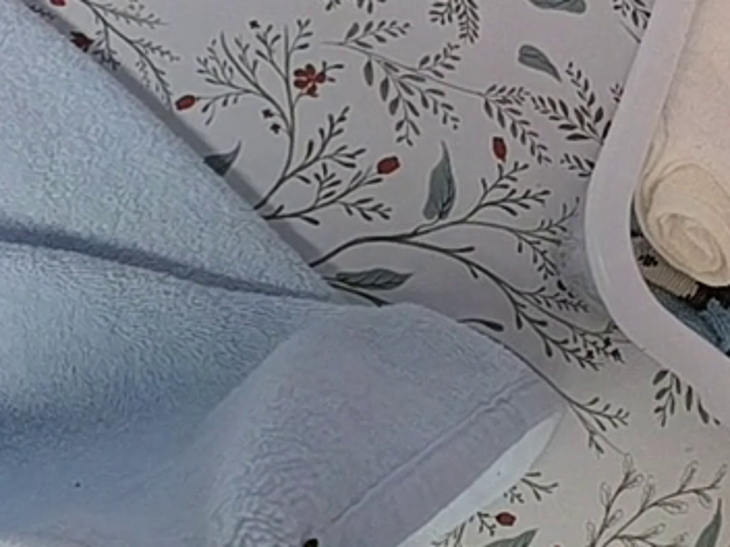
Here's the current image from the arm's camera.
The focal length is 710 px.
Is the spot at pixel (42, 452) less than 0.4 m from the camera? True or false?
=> true
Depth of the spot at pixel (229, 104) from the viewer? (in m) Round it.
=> 0.27 m
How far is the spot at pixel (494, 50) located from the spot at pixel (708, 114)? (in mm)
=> 122 mm
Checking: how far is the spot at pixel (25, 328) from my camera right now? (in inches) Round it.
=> 9 in
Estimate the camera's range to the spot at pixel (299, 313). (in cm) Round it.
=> 26 cm
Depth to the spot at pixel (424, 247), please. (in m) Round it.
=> 0.28 m
